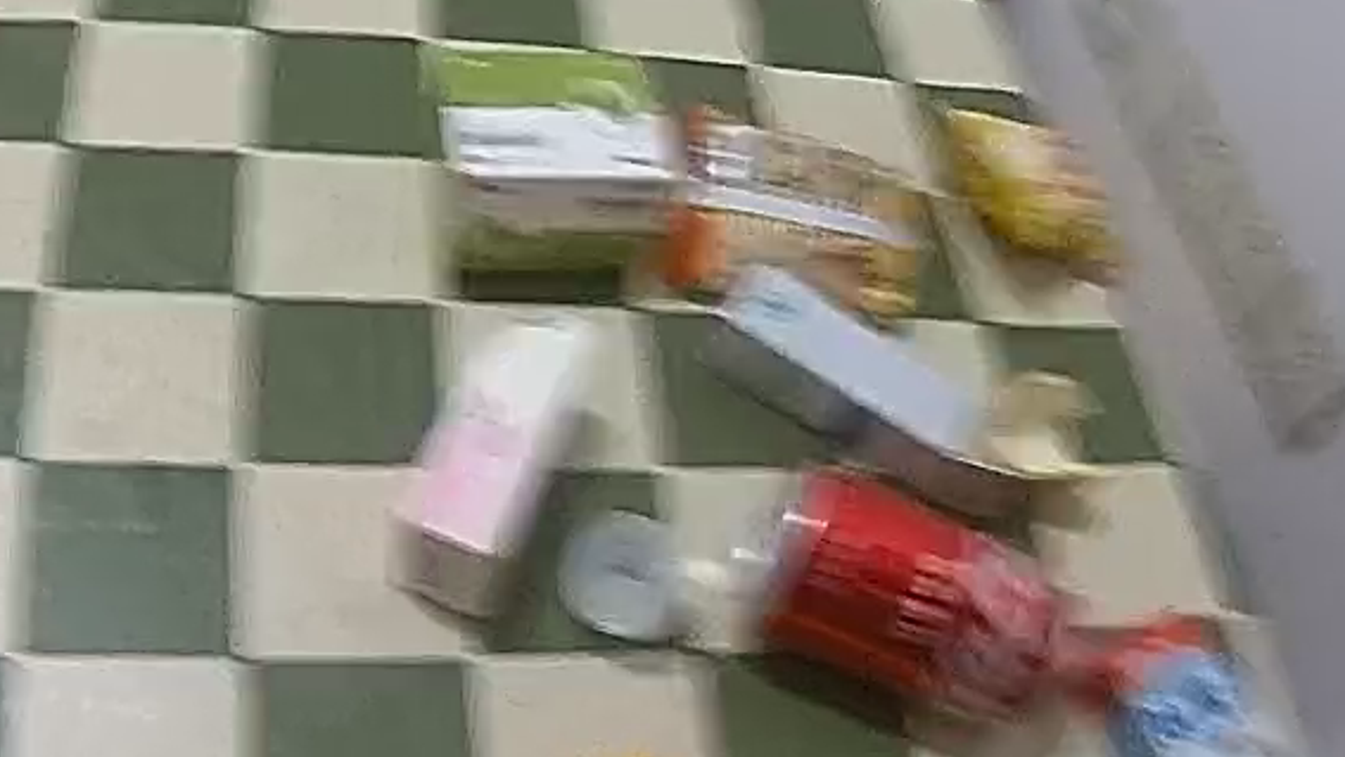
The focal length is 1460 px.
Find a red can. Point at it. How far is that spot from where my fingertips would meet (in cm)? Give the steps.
Where the fingertips would meet: pixel (775, 741), depth ≈ 13.1 cm
Red can: pixel (888, 592), depth ≈ 49.5 cm
Forward = object depth − fingertip depth = 49.5 − 13.1 = 36.4 cm
Right of the fingertips ≈ 3.8 cm
Down from the fingertips ≈ 4.4 cm
Distance = √(forward² + right² + down²) = √(36.4² + 3.8² + 4.4²) = 36.9 cm
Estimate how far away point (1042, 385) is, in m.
0.612
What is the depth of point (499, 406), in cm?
49.9
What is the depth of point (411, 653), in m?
0.486
